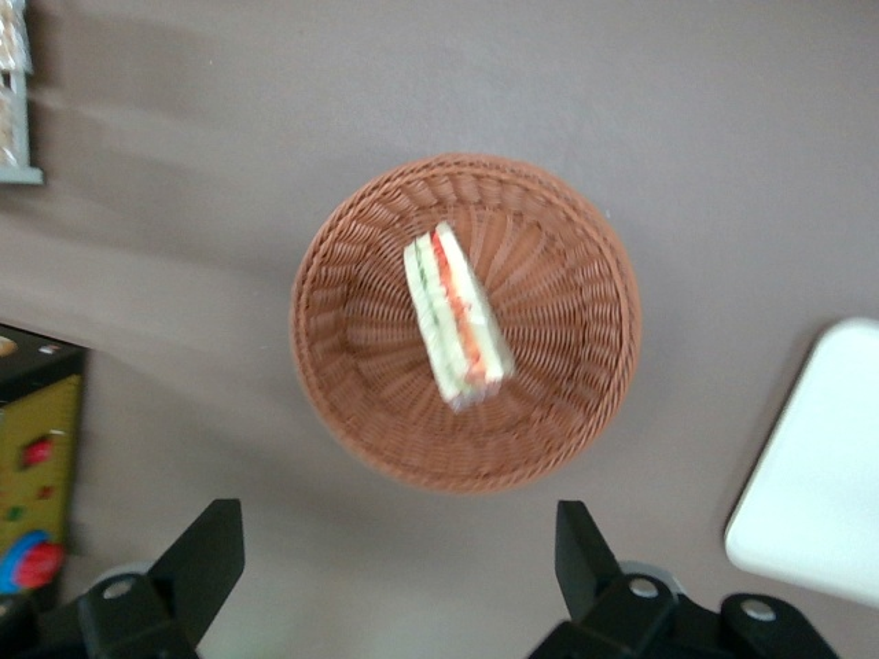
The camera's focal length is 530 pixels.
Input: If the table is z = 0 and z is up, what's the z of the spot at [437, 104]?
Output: ~0.0in
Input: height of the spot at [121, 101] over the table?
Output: ~0.0in
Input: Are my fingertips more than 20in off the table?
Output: nope
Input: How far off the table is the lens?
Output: ~19.3in
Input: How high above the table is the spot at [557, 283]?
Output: ~0.6in
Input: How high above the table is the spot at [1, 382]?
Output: ~4.1in
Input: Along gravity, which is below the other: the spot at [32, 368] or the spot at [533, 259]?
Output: the spot at [533, 259]
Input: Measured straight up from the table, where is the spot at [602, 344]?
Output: ~1.4in
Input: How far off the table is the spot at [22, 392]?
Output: ~3.3in
